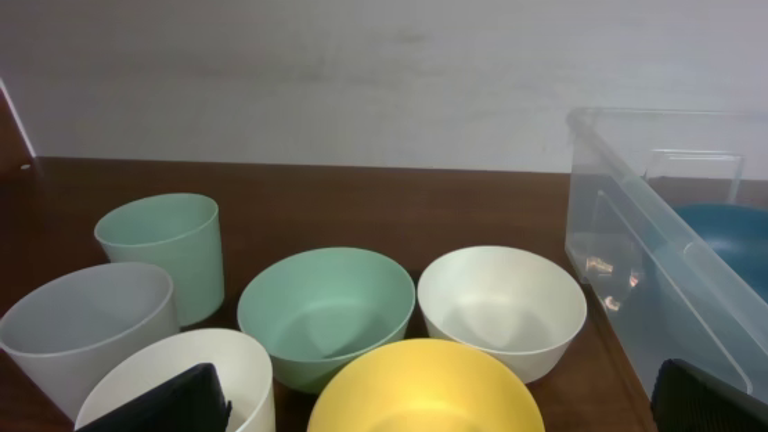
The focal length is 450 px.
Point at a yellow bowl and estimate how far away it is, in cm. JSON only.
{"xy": [425, 411], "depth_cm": 28.3}
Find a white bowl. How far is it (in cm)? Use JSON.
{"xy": [503, 302], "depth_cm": 37.9}
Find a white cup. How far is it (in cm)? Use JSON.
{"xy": [97, 315], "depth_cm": 27.5}
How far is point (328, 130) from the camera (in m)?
0.599
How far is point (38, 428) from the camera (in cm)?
26.8
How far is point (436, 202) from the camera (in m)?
0.545
